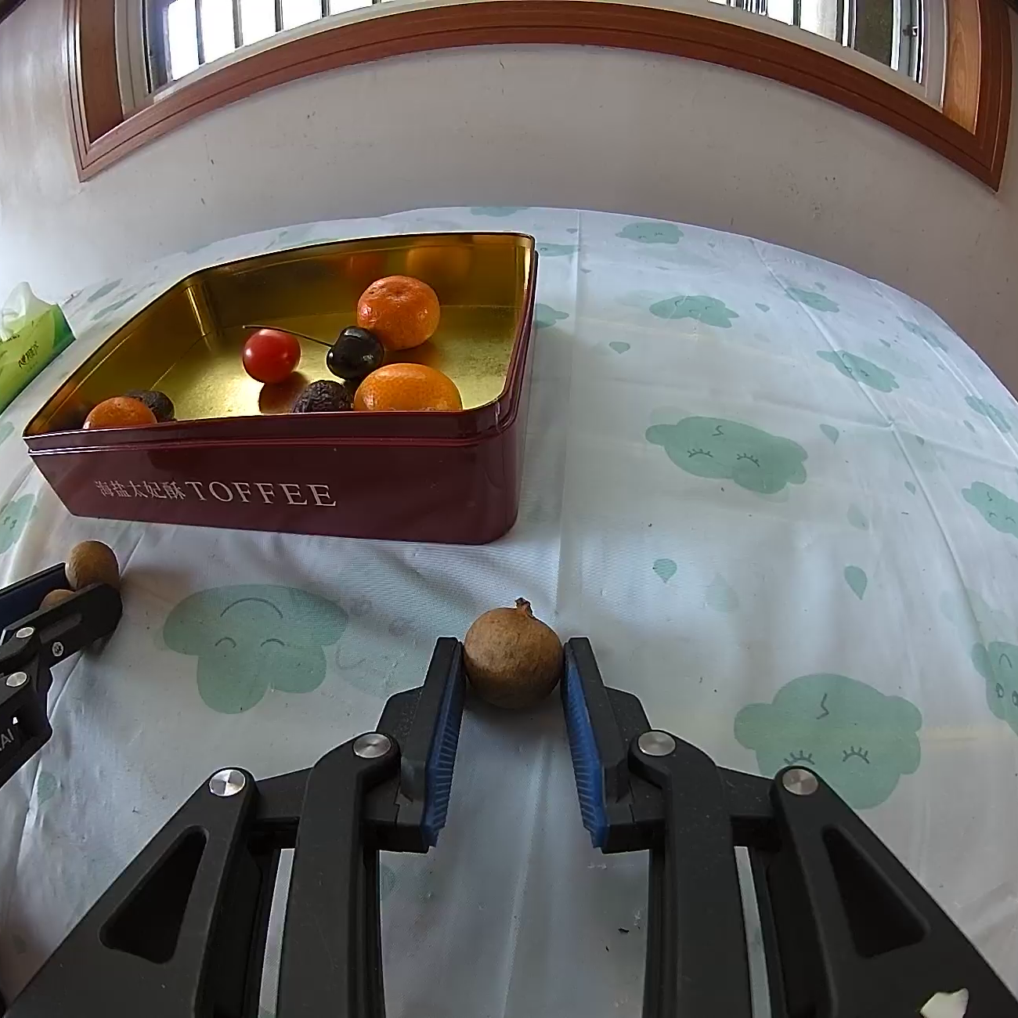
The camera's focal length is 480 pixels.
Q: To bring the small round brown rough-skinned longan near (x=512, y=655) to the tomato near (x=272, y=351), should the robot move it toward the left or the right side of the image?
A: left
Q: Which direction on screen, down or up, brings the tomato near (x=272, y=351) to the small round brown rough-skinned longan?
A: down
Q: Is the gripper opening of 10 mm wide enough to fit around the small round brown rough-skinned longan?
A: no
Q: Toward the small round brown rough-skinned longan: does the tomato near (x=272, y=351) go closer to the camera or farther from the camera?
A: closer
